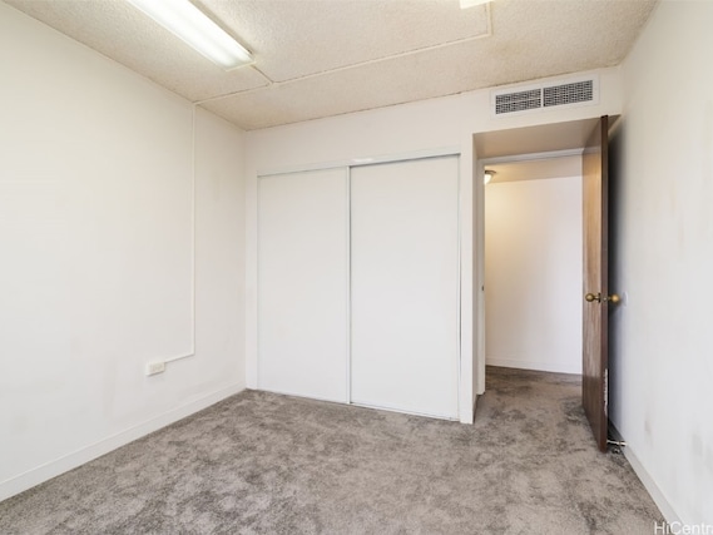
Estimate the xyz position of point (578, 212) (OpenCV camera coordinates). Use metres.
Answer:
(2.56, -0.64, 4.15)

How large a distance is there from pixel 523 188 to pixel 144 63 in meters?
4.01

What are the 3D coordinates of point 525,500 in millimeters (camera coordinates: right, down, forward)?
(864, 1191, 1838)

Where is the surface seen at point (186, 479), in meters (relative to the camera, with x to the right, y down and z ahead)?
(-0.96, 1.20, 2.03)

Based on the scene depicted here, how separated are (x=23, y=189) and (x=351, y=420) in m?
2.56

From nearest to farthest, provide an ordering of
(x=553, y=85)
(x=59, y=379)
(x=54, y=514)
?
1. (x=54, y=514)
2. (x=59, y=379)
3. (x=553, y=85)

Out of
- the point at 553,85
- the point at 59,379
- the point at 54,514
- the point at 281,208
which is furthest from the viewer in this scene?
the point at 281,208

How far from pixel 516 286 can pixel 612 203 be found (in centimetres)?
208

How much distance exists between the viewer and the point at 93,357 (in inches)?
89.1

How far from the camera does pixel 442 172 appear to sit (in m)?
2.91

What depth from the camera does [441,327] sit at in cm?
292

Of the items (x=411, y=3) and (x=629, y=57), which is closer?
(x=411, y=3)

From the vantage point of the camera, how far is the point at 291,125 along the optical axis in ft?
11.2

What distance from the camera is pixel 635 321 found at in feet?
6.86

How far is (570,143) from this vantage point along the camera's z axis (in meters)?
2.99

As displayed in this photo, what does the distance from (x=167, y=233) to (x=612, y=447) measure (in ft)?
11.3

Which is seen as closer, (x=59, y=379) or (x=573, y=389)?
(x=59, y=379)

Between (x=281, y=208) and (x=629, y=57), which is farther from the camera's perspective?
(x=281, y=208)

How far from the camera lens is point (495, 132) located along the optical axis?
2.73 metres

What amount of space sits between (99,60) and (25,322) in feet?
5.44

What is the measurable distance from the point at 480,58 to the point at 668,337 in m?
1.92

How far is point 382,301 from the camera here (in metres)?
3.12

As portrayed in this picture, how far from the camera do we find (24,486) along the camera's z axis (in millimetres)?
1929
